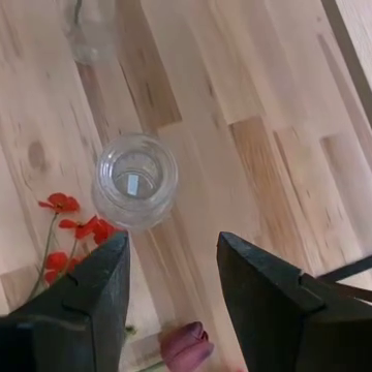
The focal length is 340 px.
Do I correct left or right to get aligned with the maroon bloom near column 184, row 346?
Right
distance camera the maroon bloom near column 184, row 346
295 mm
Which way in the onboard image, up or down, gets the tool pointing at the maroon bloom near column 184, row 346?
Down
